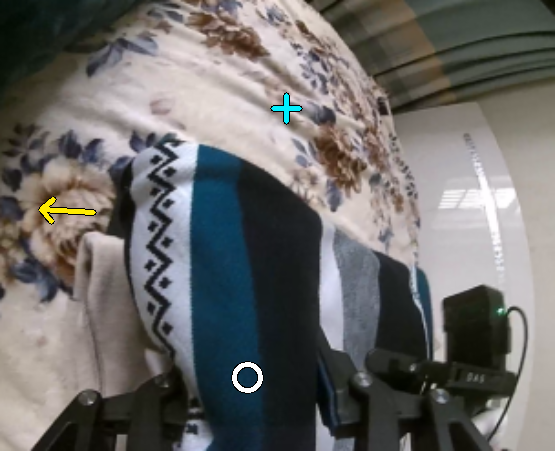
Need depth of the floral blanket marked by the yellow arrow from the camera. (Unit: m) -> 0.149 m
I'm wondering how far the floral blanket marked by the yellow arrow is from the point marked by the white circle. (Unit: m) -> 0.205 m
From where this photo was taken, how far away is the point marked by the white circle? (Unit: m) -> 0.072 m
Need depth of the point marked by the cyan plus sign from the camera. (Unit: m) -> 0.401 m
